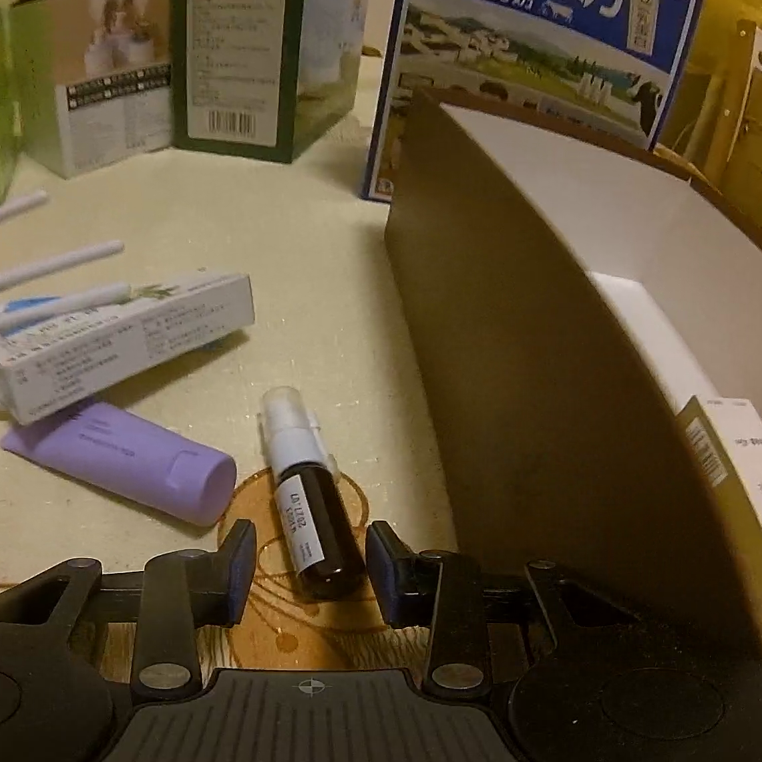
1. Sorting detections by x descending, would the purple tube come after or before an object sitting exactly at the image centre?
after
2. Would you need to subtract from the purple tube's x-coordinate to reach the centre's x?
no
